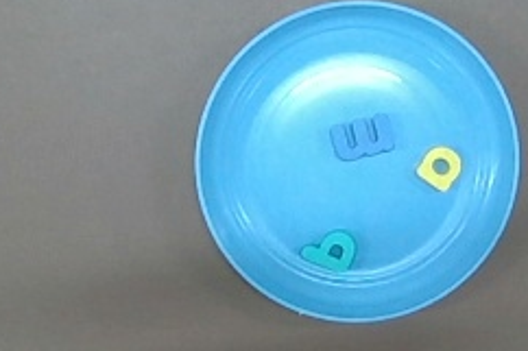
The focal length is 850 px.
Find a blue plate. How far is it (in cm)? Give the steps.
Pixel: (358, 144)
Endpoints: (197, 161), (518, 161)
Span in pixels = 518 - 197 = 321 px
Actual span ≈ 19.7 cm
Depth = focal length · actual span / span in pixels = 850 · 19.7 / 321 = 52.2 cm
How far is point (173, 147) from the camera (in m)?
0.538
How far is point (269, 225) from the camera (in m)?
0.537
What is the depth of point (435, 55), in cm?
51.8
